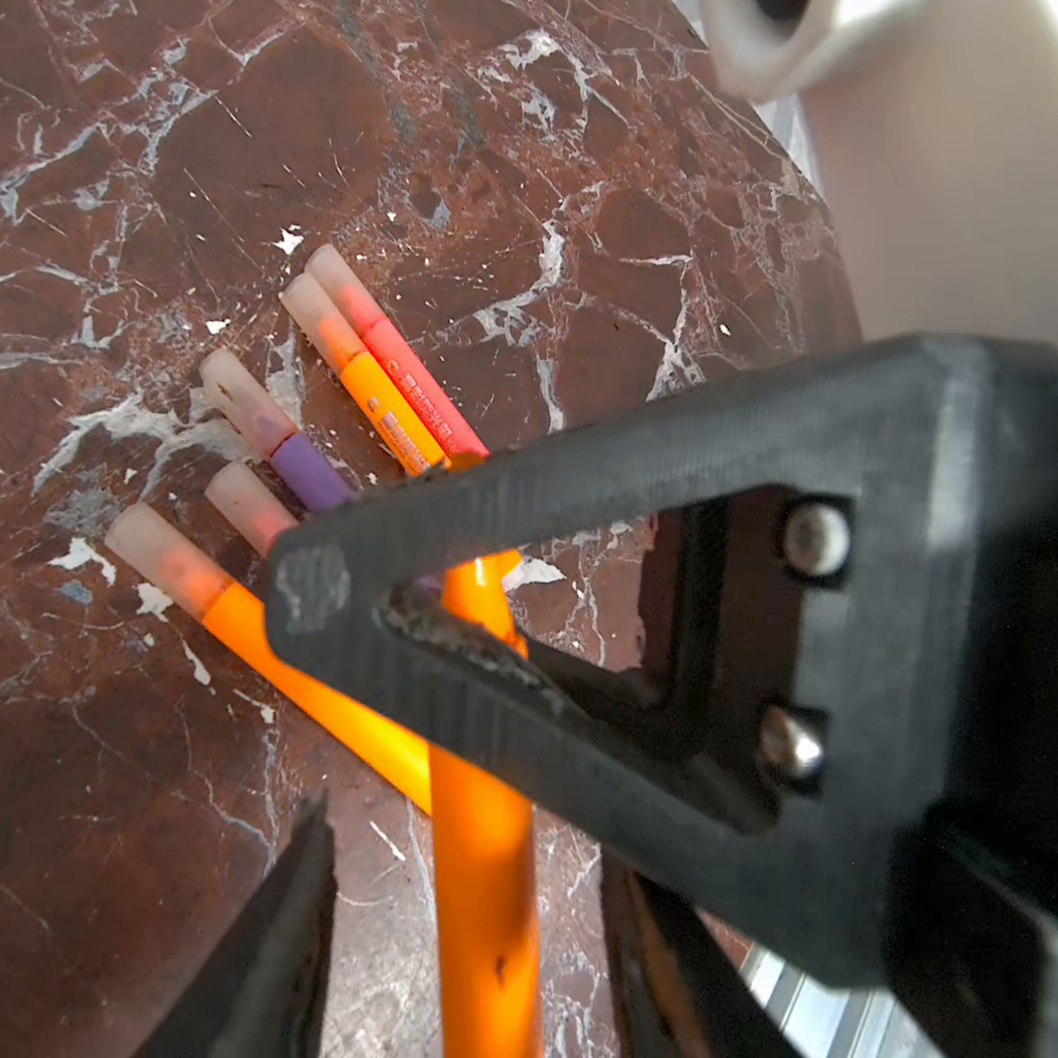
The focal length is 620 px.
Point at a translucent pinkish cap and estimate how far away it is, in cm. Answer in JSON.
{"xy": [309, 306], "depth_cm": 23.2}
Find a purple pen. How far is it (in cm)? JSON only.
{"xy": [242, 398], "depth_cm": 20.7}
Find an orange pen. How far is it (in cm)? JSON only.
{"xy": [149, 544], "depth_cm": 18.1}
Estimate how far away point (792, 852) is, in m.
0.069
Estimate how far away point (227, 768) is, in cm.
18.0
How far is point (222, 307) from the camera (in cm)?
22.9
